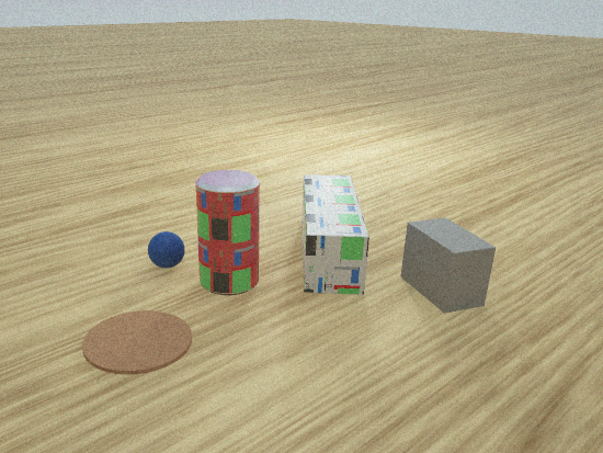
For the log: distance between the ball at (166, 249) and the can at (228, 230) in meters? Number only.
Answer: 0.103
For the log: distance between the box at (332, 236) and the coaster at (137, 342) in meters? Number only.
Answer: 0.222
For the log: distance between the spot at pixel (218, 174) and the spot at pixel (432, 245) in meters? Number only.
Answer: 0.233
